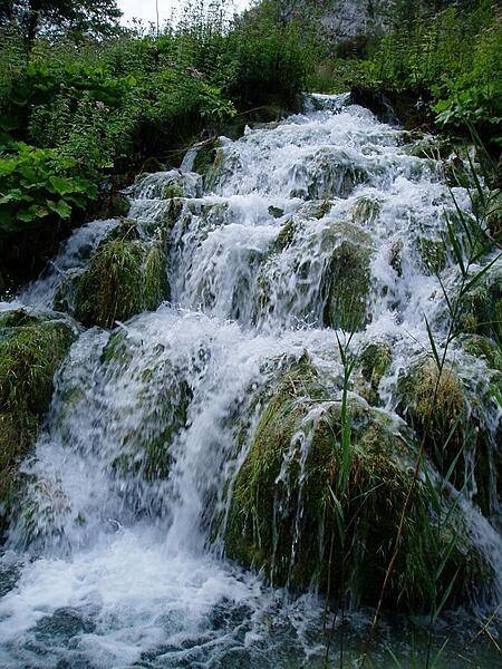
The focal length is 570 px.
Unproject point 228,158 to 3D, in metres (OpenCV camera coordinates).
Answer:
(-0.31, -2.37, 7.75)

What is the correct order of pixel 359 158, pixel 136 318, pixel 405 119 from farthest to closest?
pixel 405 119 > pixel 359 158 > pixel 136 318

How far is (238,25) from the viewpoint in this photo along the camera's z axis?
1023cm

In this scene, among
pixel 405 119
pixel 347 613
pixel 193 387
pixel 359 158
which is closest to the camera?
pixel 347 613

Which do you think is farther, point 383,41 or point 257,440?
point 383,41

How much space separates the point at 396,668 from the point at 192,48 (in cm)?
960

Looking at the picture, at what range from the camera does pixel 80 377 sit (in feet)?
16.8

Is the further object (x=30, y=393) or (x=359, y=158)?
(x=359, y=158)

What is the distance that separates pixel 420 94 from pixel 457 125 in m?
1.90

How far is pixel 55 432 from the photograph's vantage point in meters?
4.88

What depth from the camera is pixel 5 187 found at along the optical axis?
6.15 metres

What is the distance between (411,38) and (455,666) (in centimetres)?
1067

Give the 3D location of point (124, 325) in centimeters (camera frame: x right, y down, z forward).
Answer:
(-124, -9, 561)

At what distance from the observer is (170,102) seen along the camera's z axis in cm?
839

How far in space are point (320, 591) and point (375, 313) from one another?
2569 millimetres

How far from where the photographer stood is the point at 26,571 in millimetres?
3793

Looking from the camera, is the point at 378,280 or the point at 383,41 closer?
the point at 378,280

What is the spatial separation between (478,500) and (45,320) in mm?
4076

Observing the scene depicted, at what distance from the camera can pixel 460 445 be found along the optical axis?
3932 mm

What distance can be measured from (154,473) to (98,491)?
1.52 ft

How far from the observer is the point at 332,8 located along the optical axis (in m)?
18.7

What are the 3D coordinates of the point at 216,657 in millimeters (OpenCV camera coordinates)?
(-181, 1718, 3053)

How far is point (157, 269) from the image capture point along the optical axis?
6.02m
